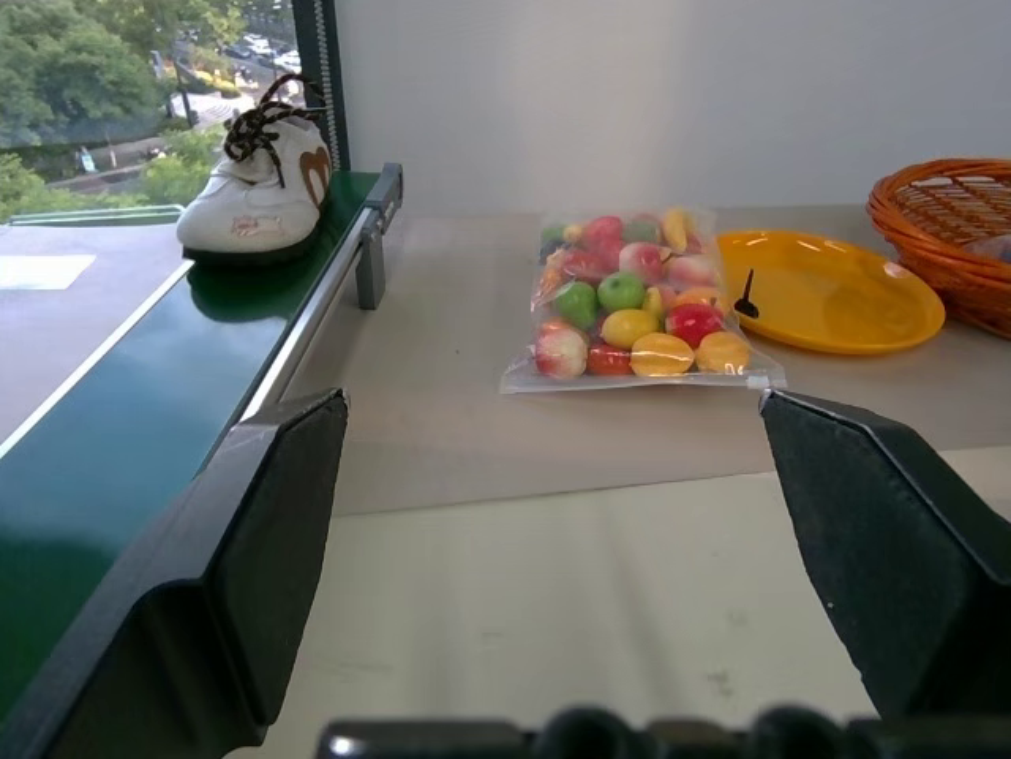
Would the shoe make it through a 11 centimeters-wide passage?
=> yes
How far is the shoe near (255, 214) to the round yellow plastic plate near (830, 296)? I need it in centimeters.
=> 42.6 centimeters
